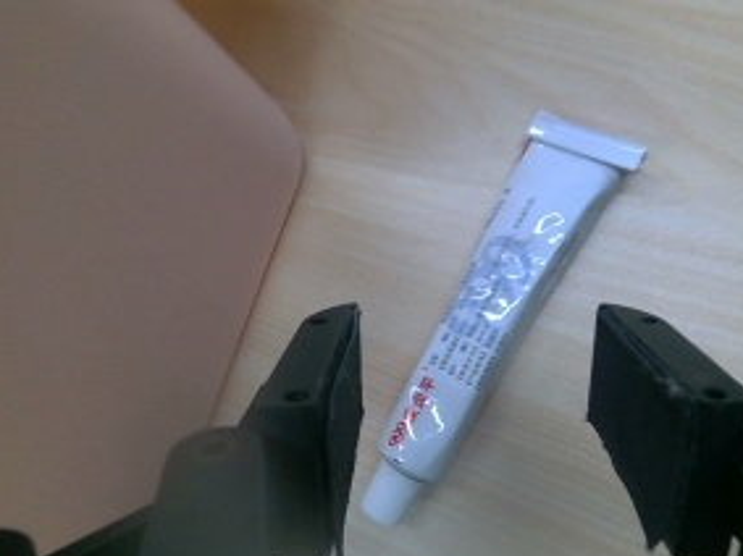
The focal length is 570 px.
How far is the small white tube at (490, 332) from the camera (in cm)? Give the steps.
Real size: about 12.6 cm
Edges: (395, 524), (591, 132)
Apparent size = sqrt((591 - 395)^2 + (524 - 132)^2) = 438 px
Depth = focal length * real size / apparent size = 570 * 12.6 / 438 = 16.4 cm
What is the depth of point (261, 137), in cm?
15.5
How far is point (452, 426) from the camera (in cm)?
15.7
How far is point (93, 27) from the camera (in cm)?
9.5
